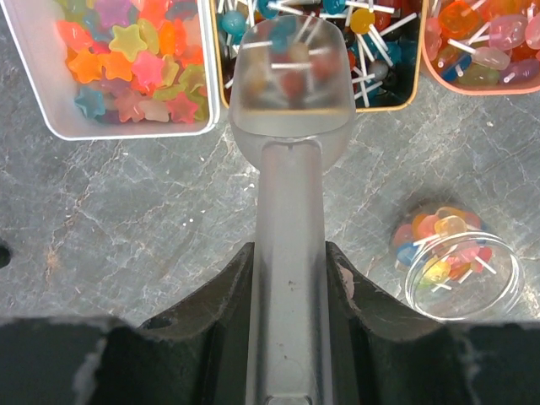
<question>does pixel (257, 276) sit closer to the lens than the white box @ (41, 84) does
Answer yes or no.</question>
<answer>Yes.</answer>
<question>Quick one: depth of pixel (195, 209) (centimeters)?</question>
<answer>31 centimeters.</answer>
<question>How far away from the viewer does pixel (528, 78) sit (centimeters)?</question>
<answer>21 centimeters.</answer>
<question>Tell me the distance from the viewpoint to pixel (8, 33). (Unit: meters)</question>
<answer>0.25 meters.</answer>
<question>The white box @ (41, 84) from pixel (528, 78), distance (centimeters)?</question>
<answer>29 centimeters.</answer>
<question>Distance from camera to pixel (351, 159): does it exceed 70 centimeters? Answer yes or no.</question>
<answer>No.</answer>
